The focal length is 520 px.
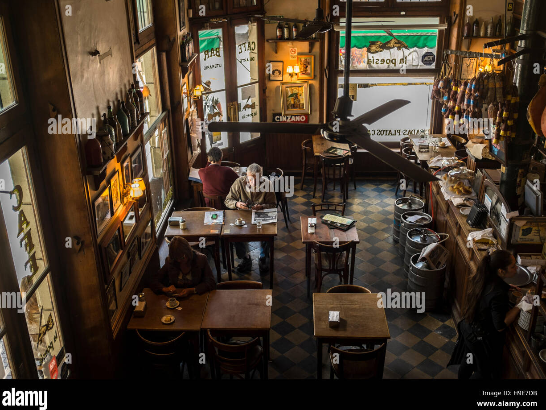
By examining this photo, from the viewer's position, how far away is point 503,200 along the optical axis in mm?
6135

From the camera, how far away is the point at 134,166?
20.3 feet

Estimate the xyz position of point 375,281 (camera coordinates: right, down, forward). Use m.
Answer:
(1.57, 1.17, 8.00)

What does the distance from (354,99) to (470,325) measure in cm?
712

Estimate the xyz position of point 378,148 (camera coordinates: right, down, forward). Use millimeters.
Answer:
(677, -363, 3335)

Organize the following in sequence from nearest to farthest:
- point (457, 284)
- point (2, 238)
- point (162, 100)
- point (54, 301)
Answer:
point (2, 238)
point (54, 301)
point (457, 284)
point (162, 100)

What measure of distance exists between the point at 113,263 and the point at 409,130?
27.0 feet

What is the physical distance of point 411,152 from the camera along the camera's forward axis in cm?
1082

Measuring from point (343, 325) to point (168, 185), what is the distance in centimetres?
445

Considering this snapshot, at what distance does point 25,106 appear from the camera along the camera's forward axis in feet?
13.2

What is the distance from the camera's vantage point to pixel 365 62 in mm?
11173

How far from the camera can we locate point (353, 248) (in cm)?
731

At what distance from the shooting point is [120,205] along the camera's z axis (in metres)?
5.58

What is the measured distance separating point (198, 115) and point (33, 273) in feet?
19.5

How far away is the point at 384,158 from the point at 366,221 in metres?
6.67

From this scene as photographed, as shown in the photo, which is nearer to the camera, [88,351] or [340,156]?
[88,351]

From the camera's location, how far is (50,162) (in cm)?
428

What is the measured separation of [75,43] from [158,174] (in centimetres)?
397

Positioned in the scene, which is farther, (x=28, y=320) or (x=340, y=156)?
(x=340, y=156)

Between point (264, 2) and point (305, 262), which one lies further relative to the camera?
point (264, 2)

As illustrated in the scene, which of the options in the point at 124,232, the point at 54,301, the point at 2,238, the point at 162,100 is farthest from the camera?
the point at 162,100

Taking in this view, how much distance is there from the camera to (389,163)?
329 centimetres

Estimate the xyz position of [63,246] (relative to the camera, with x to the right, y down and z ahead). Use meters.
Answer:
(-1.86, 0.37, 4.61)
